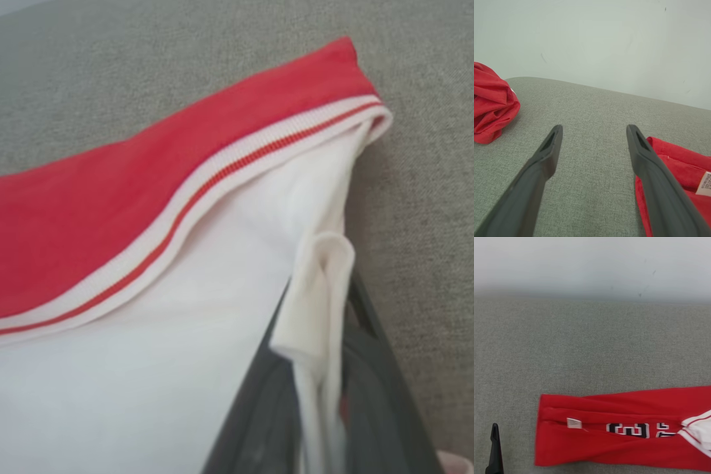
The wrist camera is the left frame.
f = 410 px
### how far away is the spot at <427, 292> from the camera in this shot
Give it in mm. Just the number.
104

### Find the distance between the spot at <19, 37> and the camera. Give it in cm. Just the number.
27.7

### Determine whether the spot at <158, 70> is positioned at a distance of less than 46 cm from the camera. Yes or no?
Yes.

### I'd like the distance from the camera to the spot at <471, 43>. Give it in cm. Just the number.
14.4

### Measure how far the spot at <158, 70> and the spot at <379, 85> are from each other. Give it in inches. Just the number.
4.1

